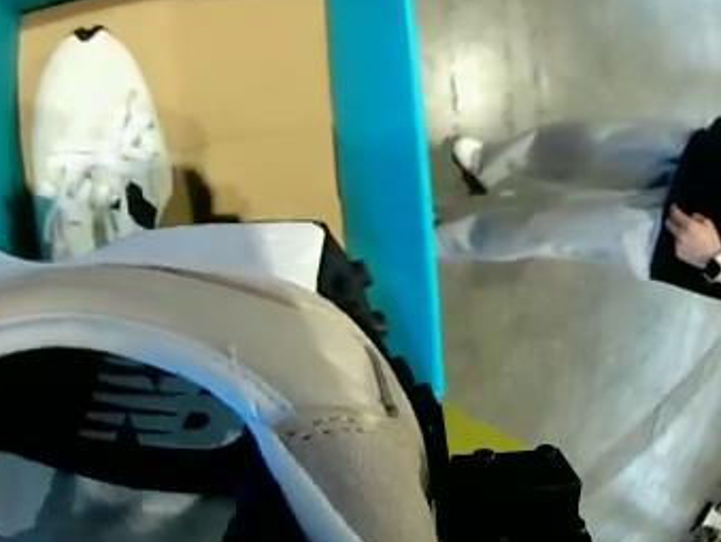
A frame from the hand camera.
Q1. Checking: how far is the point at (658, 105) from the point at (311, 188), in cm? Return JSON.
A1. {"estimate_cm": 236.3}

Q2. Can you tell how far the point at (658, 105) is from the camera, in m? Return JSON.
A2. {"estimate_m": 1.901}

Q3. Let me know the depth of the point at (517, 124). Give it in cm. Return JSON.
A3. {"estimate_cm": 148.7}

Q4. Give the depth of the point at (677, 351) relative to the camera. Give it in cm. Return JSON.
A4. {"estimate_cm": 275.1}

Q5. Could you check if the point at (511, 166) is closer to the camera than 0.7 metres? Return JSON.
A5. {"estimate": false}

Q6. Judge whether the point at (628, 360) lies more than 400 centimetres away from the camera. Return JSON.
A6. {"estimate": false}

